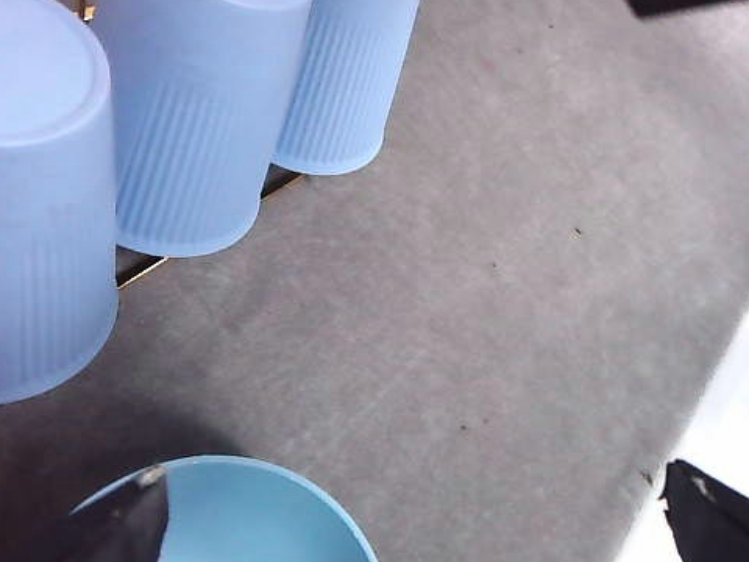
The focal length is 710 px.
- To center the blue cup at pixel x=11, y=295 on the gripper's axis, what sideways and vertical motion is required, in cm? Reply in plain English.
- Move 10.9cm to the left and 1.0cm up to align with the blue cup at pixel x=11, y=295.
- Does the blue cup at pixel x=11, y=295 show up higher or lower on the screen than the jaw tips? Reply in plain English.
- In the 2D image, the blue cup at pixel x=11, y=295 appears higher than the jaw tips.
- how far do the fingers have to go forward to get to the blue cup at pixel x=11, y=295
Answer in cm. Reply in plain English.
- 7.5cm more.
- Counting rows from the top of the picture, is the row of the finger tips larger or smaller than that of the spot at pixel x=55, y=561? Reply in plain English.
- The row number is smaller for the finger tips.
